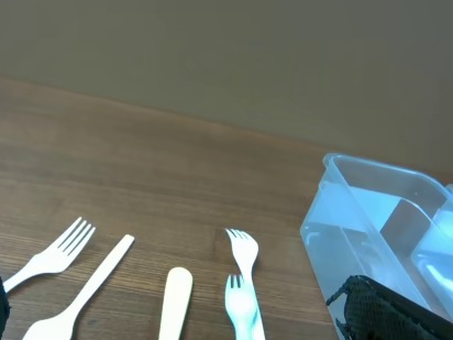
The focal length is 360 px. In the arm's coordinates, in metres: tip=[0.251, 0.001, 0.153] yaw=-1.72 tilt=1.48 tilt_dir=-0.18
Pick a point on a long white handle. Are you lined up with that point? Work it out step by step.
Long white handle: at (109, 263)
Spot straight below the gripper: below the picture
Error right in the picture: about -0.021 m
Error up in the picture: about 0.159 m
Picture right, in the arm's axes = (cos(yaw), sin(yaw)) = (cos(-1.72), sin(-1.72)) = (-0.149, -0.989)
Picture up, in the arm's axes = (-sin(yaw), cos(yaw)) = (0.989, -0.149)
Move = error right * picture right + error up * picture up = -0.021 * (-0.149, -0.989) + 0.159 * (0.989, -0.149) = (0.160, -0.003) m
Target = tip + move = (0.251, 0.001) + (0.160, -0.003) = (0.411, -0.002) m
Distance to move = sqrt(0.160^2 + (-0.003)^2) = 0.160 m
Lined up (within 0.02 m)? 0.160 >= 0.02, so no
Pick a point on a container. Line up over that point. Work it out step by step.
Container: at (410, 233)
Spot straight below the gripper: below the picture
Error right in the picture: about 0.305 m
Error up in the picture: about 0.240 m
Picture right, in the arm's axes = (cos(yaw), sin(yaw)) = (cos(-1.72), sin(-1.72)) = (-0.149, -0.989)
Picture up, in the arm's axes = (-sin(yaw), cos(yaw)) = (0.989, -0.149)
Move = error right * picture right + error up * picture up = 0.305 * (-0.149, -0.989) + 0.240 * (0.989, -0.149) = (0.192, -0.337) m
Target = tip + move = (0.251, 0.001) + (0.192, -0.337) = (0.443, -0.336) m
Distance to move = sqrt(0.192^2 + (-0.337)^2) = 0.388 m
Lined up before moving (within 0.02 m)? 0.388 >= 0.02, so no
